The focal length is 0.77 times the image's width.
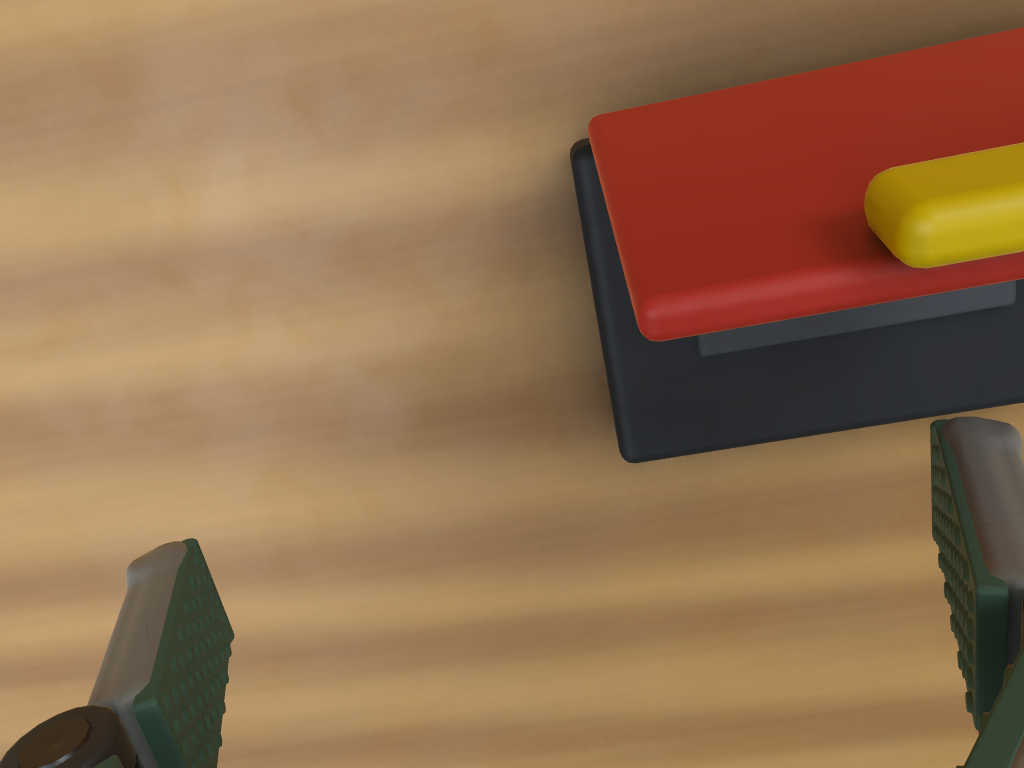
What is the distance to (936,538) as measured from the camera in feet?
0.464

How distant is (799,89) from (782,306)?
0.081 meters

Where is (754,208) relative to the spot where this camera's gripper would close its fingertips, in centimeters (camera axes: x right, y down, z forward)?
(3.2, -5.9, -2.2)

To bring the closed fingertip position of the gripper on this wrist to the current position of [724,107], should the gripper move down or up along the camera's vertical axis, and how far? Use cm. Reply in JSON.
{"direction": "up", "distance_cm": 8.9}

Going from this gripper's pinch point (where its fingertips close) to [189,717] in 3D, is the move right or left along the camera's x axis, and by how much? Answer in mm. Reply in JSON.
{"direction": "left", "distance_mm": 58}

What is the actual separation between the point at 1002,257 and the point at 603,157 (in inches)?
3.11

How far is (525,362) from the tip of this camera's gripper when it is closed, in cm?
9.7

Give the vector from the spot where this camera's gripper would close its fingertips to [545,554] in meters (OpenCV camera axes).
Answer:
(0.003, 0.028, 0.114)

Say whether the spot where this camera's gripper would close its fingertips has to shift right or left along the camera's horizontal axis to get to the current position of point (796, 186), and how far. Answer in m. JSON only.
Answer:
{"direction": "right", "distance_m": 0.040}

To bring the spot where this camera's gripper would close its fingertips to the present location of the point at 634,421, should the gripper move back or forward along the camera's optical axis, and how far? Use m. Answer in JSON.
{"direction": "forward", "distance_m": 0.067}

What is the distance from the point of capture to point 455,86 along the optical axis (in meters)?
0.217

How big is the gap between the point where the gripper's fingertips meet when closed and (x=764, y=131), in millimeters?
90

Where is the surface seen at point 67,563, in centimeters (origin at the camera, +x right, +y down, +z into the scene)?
(-15.6, 6.3, 27.9)

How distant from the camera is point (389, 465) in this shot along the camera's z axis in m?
0.260

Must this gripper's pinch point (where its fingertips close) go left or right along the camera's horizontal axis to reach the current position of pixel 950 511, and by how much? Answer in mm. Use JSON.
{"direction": "right", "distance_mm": 58}

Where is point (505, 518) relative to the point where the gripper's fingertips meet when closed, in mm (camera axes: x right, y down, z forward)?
(-11, 15, 110)

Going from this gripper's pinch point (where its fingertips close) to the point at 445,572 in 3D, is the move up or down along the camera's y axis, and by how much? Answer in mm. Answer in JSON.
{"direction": "down", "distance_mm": 35}

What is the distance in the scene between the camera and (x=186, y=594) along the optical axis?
14.2cm

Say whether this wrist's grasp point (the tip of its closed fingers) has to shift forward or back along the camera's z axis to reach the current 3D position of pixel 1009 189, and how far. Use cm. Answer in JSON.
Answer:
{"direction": "back", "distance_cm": 5.3}

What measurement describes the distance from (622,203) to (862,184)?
0.040m
